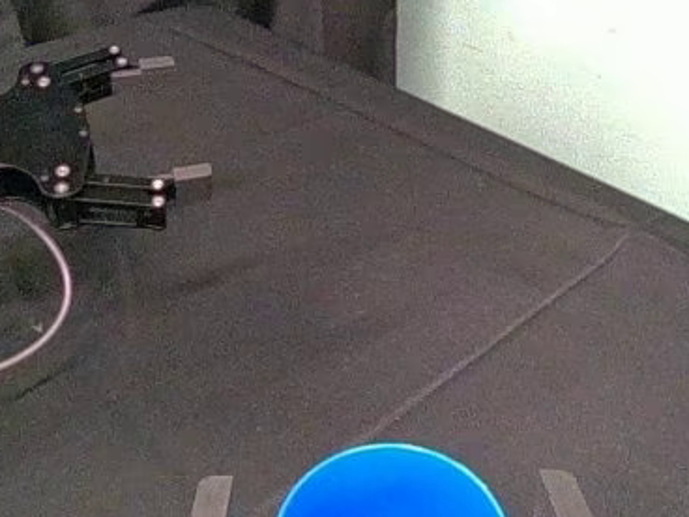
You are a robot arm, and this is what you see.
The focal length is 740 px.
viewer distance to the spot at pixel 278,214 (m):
0.498
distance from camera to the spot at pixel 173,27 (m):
0.775
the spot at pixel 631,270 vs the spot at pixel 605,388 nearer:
spot at pixel 605,388
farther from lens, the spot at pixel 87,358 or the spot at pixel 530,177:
spot at pixel 530,177
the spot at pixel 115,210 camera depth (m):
0.341
